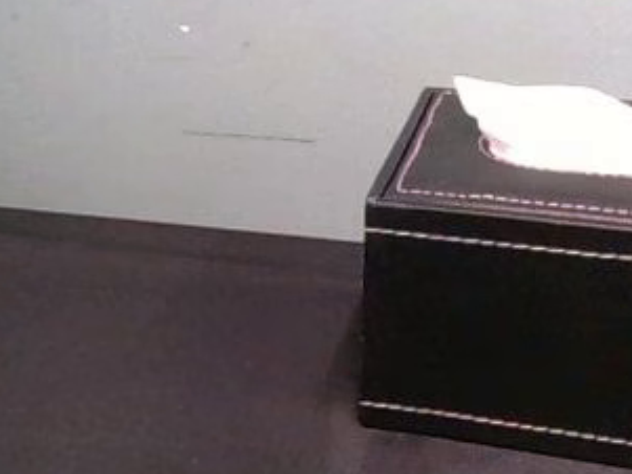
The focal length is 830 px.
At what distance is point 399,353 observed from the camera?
29.4 centimetres

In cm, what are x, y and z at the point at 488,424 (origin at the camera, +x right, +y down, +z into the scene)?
(6.3, 6.9, 29.8)

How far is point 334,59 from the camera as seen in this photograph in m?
0.674

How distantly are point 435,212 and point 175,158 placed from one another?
51.8cm

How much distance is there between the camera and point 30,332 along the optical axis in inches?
14.73

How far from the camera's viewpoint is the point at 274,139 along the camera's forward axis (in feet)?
2.358

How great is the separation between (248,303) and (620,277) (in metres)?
0.188

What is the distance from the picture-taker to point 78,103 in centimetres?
75.3

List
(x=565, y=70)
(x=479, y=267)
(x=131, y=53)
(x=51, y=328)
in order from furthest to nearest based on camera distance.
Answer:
(x=131, y=53), (x=565, y=70), (x=51, y=328), (x=479, y=267)

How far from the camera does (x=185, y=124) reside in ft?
2.410

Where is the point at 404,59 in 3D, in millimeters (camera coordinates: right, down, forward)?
(69, -137, 659)

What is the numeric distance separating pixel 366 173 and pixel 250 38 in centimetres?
14.4

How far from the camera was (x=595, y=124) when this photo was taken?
298mm

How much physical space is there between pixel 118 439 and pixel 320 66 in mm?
435

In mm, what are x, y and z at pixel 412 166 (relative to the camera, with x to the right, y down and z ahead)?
(34, -24, 297)

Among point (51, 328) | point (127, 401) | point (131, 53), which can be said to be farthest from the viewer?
point (131, 53)

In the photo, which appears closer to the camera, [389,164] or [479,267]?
[479,267]

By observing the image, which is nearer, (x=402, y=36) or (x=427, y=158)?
(x=427, y=158)

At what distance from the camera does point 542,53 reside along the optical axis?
0.629m

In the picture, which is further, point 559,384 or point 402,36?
point 402,36

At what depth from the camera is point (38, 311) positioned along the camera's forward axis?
391mm

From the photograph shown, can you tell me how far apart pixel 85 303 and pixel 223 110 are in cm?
35.3

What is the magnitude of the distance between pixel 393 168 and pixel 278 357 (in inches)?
4.21
